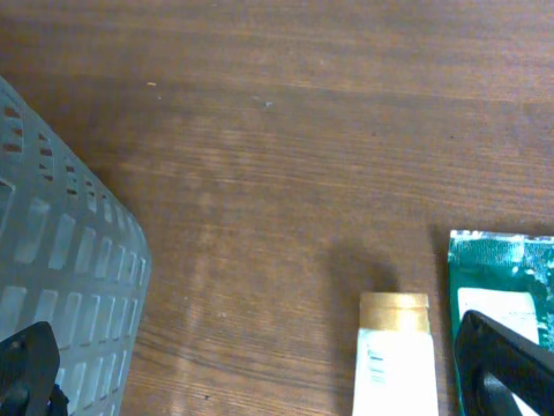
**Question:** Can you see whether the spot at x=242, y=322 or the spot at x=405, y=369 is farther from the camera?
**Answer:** spot at x=242, y=322

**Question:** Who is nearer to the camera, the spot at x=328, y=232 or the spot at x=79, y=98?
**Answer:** spot at x=328, y=232

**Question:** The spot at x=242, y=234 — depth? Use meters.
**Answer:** 0.335

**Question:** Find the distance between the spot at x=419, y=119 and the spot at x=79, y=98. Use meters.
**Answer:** 0.351

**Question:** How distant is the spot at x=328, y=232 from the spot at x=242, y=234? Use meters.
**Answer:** 0.075

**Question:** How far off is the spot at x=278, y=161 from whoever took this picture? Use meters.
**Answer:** 0.354

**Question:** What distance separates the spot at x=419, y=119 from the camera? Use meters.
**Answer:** 0.356

